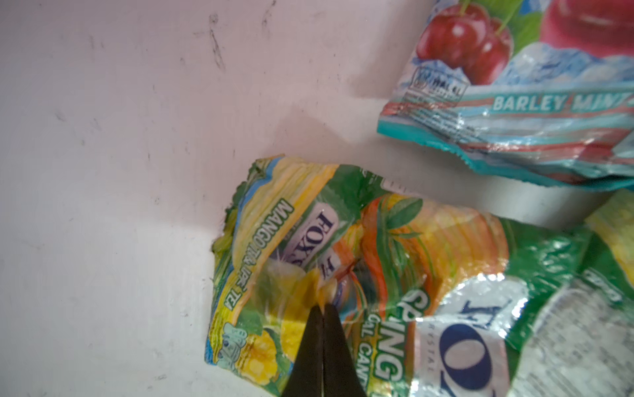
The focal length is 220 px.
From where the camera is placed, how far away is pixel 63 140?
11.0 centimetres

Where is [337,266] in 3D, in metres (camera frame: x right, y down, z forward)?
(0.007, 0.026, 0.088)

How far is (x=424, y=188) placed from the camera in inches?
4.49

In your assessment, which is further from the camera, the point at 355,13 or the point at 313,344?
the point at 355,13

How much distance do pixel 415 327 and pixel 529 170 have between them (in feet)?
0.26

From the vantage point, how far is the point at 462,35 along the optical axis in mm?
81

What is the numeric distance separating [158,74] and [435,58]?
0.12 meters

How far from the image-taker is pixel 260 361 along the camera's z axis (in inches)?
3.76

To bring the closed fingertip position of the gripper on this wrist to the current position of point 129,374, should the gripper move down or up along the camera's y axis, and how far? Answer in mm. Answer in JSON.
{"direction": "down", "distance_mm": 53}

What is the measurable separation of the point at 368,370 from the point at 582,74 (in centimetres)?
12.6

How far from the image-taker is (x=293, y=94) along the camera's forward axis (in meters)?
0.10

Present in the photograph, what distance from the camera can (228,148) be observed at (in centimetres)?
11.1

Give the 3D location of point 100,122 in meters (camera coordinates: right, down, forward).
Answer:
(-0.108, -0.033, 0.109)

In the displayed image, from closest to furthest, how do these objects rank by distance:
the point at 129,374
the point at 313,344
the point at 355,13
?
the point at 313,344 → the point at 355,13 → the point at 129,374

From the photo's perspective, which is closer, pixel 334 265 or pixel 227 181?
pixel 334 265

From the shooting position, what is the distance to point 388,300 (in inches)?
3.23

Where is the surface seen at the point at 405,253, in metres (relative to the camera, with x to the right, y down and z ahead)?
(0.033, 0.021, 0.085)

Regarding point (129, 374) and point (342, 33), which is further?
point (129, 374)

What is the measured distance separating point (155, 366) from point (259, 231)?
123 millimetres

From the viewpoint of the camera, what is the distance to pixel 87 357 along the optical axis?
135mm

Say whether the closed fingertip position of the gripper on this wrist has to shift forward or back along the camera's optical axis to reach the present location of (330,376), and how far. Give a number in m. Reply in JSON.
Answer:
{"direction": "back", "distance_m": 0.033}

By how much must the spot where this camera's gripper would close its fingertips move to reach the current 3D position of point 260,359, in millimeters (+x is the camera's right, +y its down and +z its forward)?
(-25, 15, 1)

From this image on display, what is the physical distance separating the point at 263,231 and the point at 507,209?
4.87 inches

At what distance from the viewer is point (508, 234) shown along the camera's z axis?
0.08m

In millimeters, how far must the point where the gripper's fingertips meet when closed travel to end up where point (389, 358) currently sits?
30

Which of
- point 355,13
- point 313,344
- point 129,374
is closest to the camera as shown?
point 313,344

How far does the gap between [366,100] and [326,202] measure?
2.05 inches
